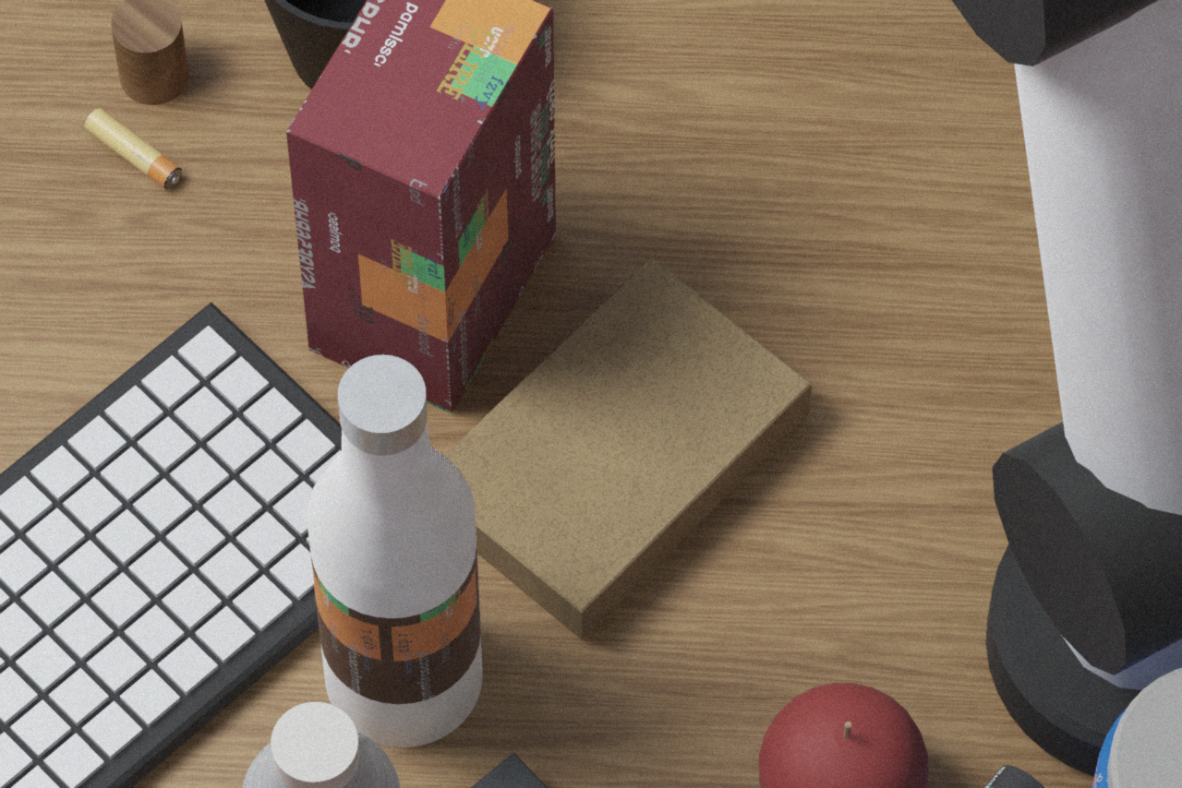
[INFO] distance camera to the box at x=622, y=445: 1.94 m
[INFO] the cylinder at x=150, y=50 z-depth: 2.00 m
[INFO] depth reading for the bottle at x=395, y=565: 1.78 m
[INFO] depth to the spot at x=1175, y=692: 1.77 m
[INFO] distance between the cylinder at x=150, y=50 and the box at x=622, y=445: 0.25 m
